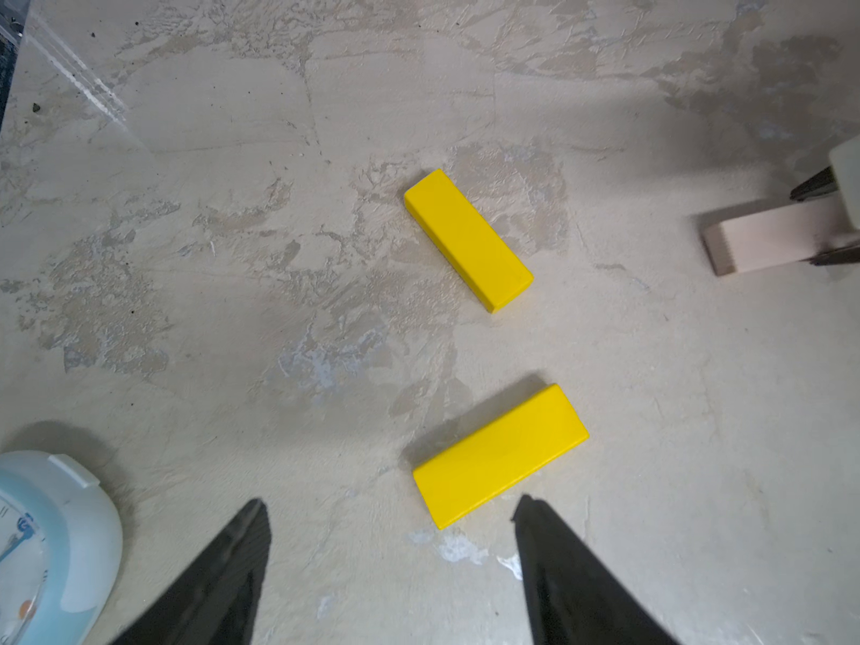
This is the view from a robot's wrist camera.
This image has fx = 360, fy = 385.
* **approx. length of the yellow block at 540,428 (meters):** 0.090
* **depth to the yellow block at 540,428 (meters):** 0.191
